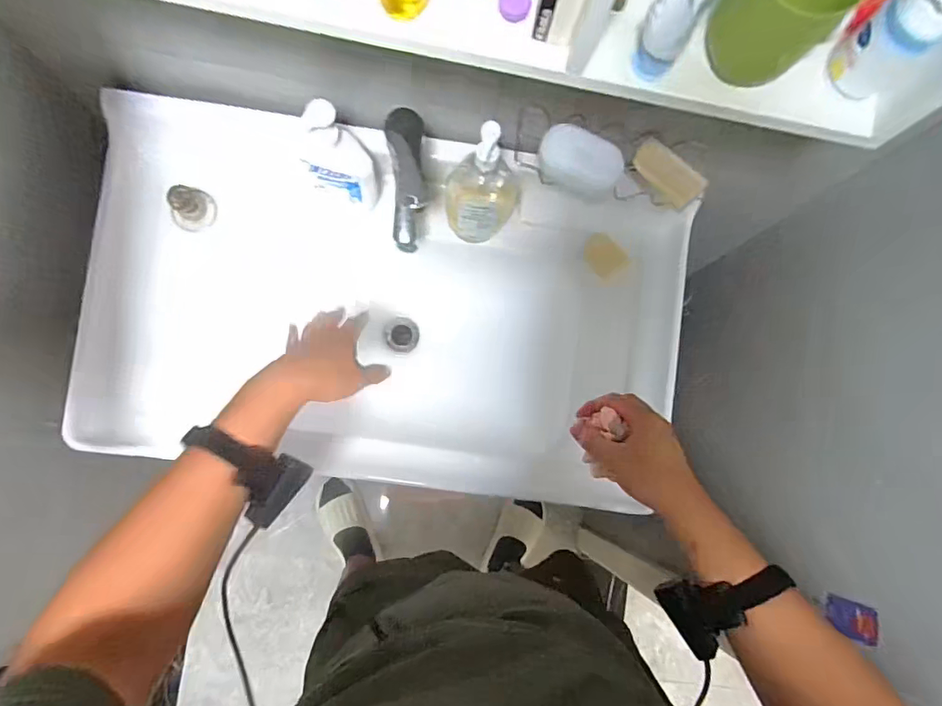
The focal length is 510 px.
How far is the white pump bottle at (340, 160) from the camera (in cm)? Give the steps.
Edge pixels: (300, 117), (374, 207)
Physical size ≈ 15.0 cm
Size in the image = √((374 − 300)² + (207 − 117)²) = 117 px
Depth = focal length × physical size / size in the image = 510 × 15.0 / 117 = 65.4 cm
